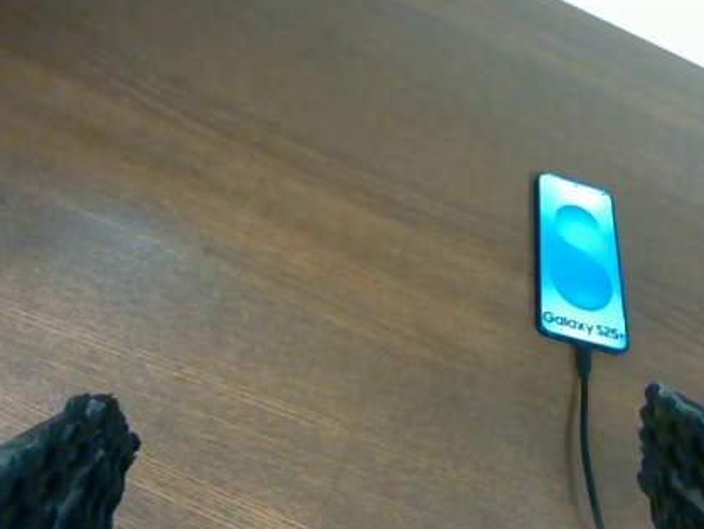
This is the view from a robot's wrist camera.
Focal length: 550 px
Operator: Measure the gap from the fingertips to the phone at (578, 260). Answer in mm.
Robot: ~387 millimetres.
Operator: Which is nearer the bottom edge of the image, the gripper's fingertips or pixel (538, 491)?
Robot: Pixel (538, 491).
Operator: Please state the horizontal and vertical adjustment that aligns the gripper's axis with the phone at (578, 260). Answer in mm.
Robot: Right 155 millimetres and down 148 millimetres.
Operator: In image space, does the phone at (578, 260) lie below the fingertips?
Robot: No.
